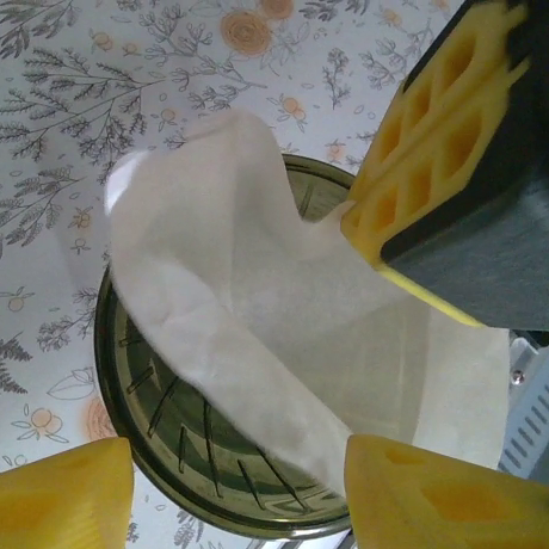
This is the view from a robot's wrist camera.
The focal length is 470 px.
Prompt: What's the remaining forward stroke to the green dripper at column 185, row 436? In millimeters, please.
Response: About 31 millimeters.

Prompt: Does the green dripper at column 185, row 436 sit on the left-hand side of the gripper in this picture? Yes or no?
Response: Yes.

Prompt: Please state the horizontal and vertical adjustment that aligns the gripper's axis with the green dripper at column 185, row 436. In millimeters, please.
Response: Left 15 millimeters; down 24 millimeters.

